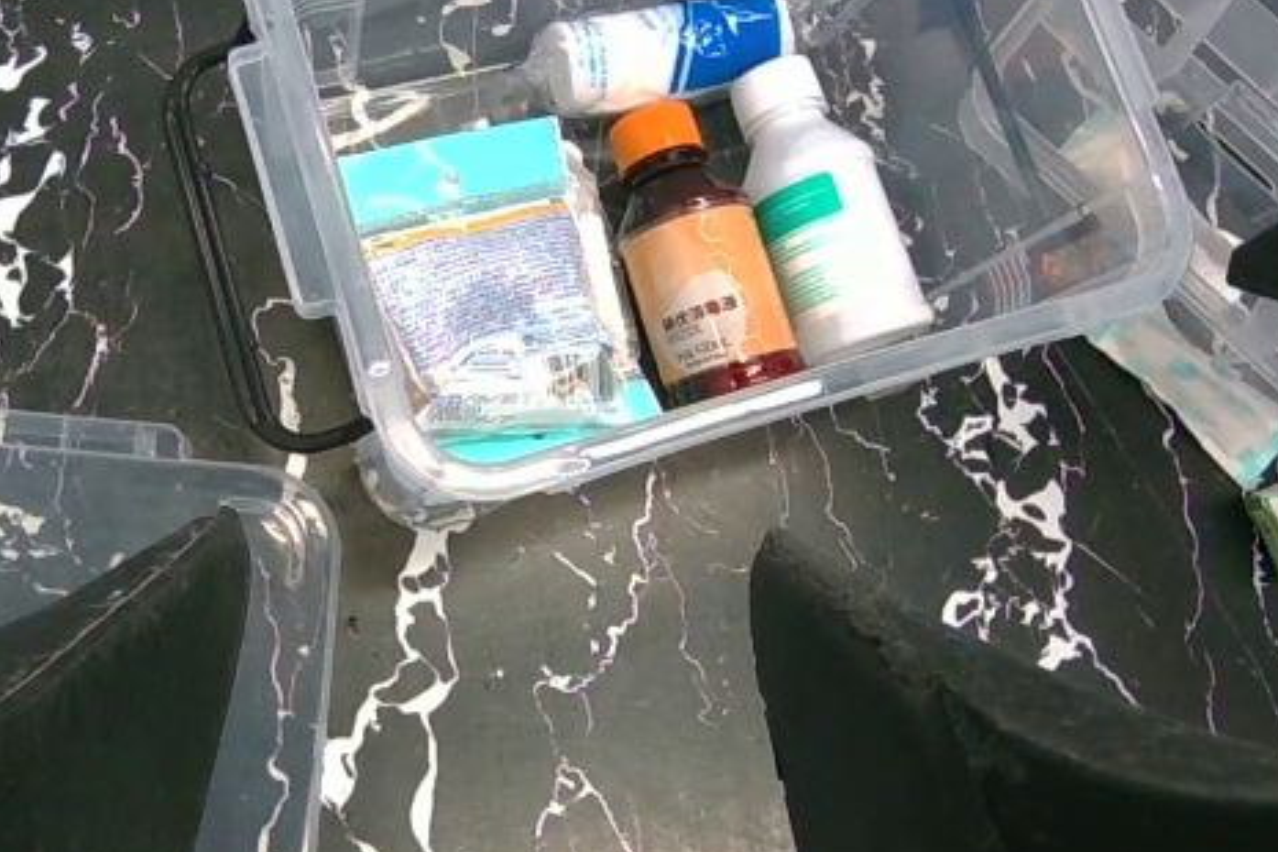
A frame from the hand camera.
### Would a block dropped immediately to the image-left of the blue-and-white tube at pixel [663, 37] crowd the space between the blue-and-white tube at pixel [663, 37] and the black handle at pixel [204, 243]?
Yes.

### To nest the orange cap at pixel [655, 133] onto the black handle at pixel [204, 243], which horizontal direction must the orange cap at pixel [655, 133] move as the camera sees it: left or right?
Left.

### Which way, left or right in the image, would the white bottle at pixel [828, 215] be shoved if the packet at pixel [485, 284] were pushed straight into it?
Right.

### If the packet at pixel [485, 284] and the white bottle at pixel [828, 215] swapped places, on which side of the white bottle at pixel [828, 215] would the packet at pixel [485, 284] then be in the image, right or left?
Right.

